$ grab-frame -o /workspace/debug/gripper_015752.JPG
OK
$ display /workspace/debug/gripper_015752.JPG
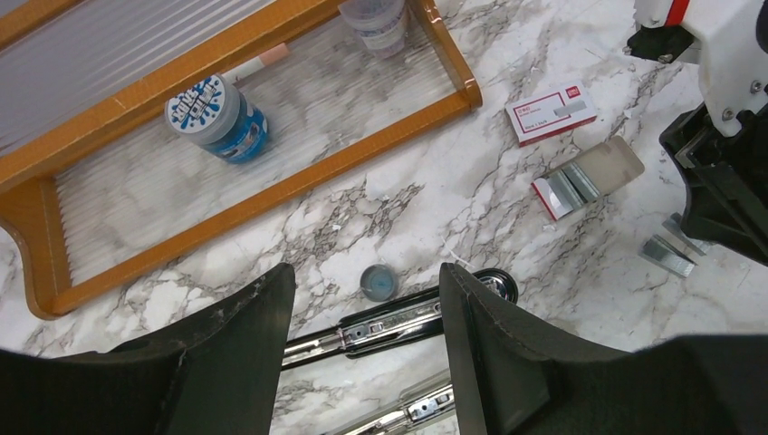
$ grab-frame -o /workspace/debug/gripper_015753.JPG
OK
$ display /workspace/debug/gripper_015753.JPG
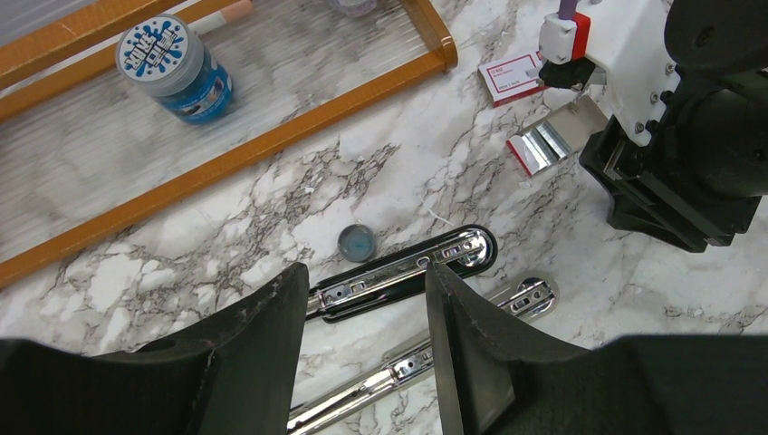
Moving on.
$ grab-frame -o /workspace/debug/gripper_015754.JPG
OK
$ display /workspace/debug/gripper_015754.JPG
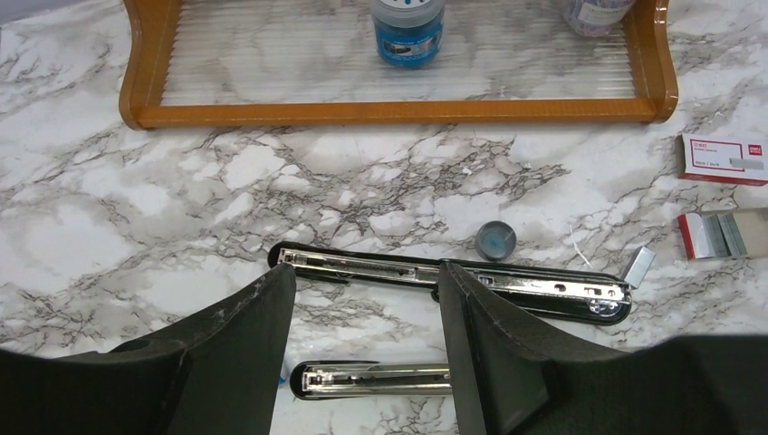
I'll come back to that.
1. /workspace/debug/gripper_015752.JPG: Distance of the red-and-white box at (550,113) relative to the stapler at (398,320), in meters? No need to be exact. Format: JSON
{"value_m": 0.22}
